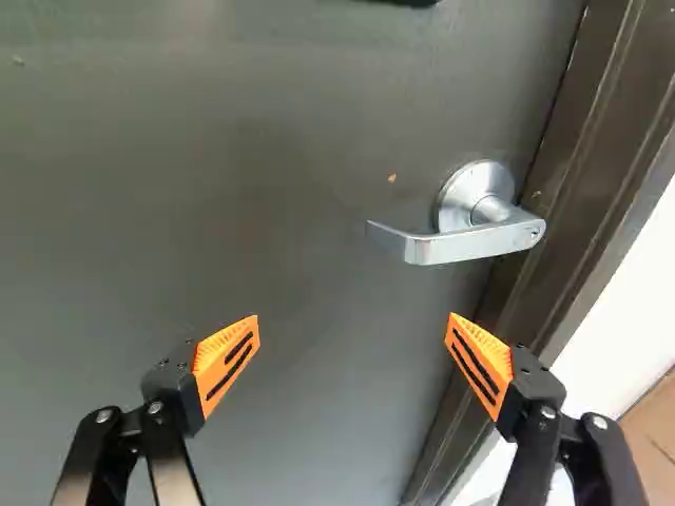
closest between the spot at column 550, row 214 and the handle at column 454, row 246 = the handle at column 454, row 246
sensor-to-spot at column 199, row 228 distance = 19.1 cm
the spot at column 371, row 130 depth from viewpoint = 19.2 cm
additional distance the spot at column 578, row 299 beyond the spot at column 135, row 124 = 9.6 cm
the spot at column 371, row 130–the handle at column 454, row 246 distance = 10.8 cm
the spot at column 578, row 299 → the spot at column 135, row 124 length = 39.1 cm
